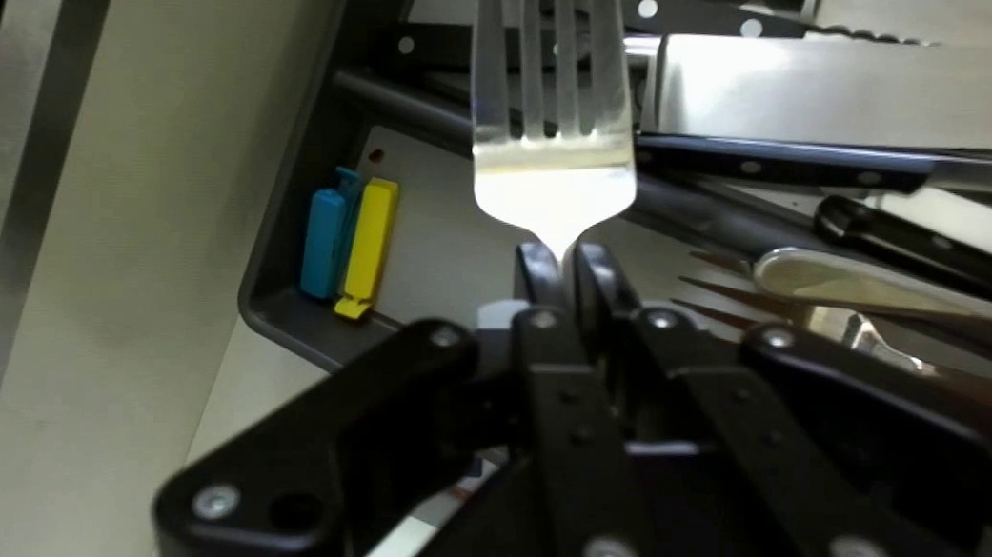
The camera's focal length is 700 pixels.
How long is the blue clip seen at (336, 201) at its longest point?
6.0 centimetres
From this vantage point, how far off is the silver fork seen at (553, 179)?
16.6 centimetres
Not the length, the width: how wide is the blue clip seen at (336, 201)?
2.1 centimetres
